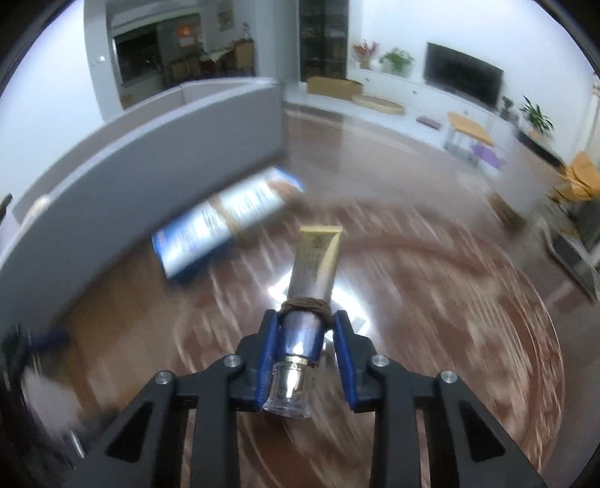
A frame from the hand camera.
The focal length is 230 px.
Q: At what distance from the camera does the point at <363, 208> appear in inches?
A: Approximately 8.2 in.
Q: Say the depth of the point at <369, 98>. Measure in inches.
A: Close to 84.4 in.
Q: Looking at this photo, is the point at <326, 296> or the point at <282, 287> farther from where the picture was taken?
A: Farther: the point at <282, 287>
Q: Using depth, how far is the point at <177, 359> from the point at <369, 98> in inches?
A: It's about 114.4 in.
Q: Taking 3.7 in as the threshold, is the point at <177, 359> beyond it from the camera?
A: yes
